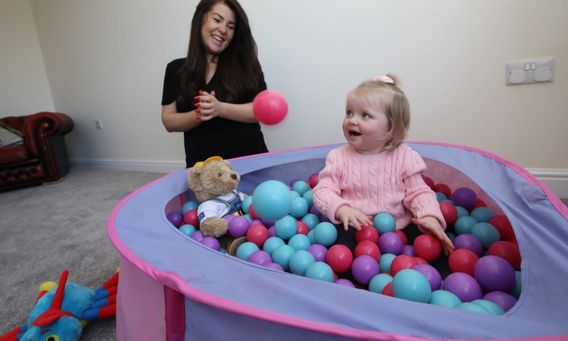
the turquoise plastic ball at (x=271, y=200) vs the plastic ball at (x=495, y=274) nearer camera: plastic ball
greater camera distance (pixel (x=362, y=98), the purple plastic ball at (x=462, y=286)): pixel (x=362, y=98)
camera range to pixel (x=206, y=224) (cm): 76
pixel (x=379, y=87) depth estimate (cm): 69
